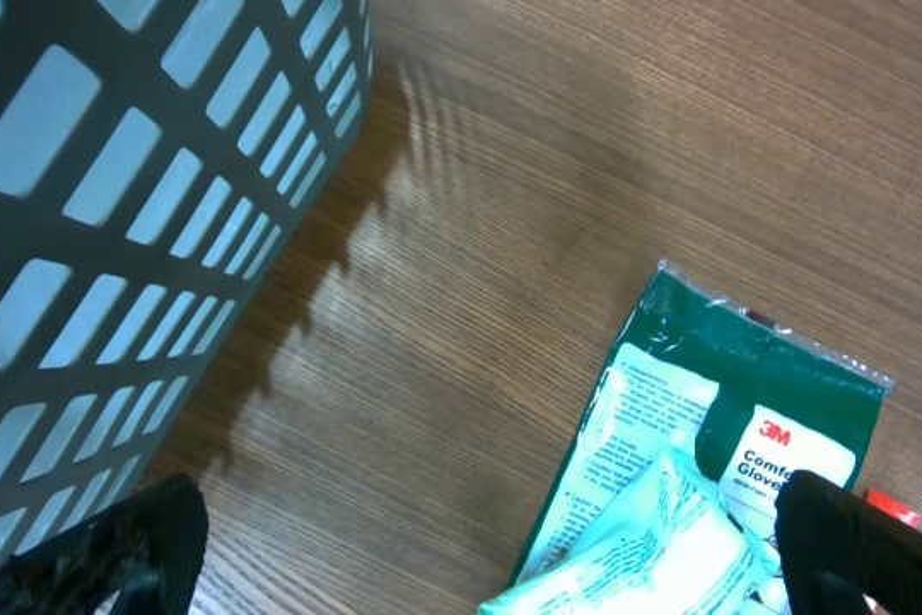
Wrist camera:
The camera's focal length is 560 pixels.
**Question:** how much further does the gripper need to advance to be level with the grey lattice basket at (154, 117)
A rough figure will do.
**Answer:** About 0.06 metres.

**Question:** Is the grey lattice basket sitting left or right of the fingertips?
**Answer:** Left.

